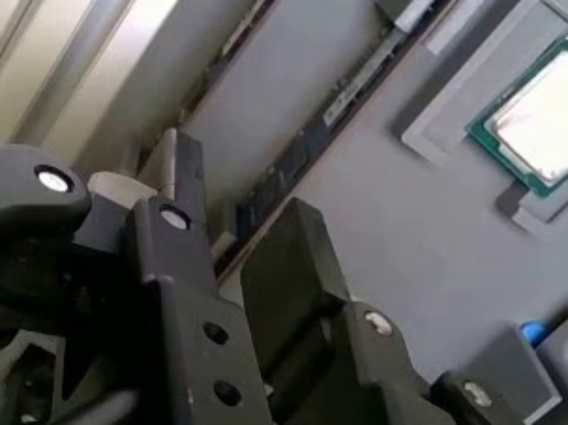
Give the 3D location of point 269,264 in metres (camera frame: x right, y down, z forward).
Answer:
(-0.003, 0.011, 0.154)

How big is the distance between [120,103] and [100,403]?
0.157 metres

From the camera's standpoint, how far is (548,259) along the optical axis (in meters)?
0.262

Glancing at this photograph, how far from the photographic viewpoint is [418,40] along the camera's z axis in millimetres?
196

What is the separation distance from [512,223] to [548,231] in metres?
0.013

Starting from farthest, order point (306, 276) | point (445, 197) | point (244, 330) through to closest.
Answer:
point (445, 197), point (306, 276), point (244, 330)

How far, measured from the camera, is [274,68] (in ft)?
0.720

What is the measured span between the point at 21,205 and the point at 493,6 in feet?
0.525

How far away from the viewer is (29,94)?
221 millimetres

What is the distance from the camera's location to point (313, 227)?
6.03 inches

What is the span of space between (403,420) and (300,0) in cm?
14.3

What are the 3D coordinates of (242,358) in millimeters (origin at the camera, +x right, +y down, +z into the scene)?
(-5, 18, 89)

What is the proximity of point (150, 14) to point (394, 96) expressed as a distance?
0.076 meters

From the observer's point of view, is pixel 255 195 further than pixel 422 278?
No

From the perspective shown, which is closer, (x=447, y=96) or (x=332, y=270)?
(x=332, y=270)

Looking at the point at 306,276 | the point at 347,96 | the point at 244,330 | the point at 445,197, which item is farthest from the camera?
the point at 445,197

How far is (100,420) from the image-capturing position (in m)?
0.077

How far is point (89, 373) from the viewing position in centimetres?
10.3

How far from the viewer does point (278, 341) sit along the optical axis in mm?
134

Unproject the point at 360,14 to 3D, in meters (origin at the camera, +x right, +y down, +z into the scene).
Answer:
(0.021, -0.056, 0.215)

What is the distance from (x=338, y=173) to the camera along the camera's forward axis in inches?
9.38

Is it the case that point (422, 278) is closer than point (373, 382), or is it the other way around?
point (373, 382)

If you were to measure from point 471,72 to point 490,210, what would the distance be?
2.12 inches
